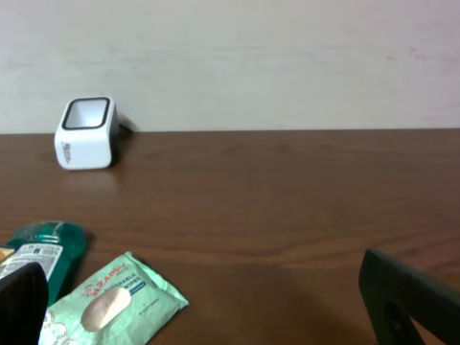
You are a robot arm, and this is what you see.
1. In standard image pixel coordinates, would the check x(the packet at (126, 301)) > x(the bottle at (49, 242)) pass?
yes
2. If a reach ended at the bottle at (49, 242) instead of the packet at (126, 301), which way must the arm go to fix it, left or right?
right
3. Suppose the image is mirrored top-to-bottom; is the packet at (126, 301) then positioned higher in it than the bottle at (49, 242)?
yes
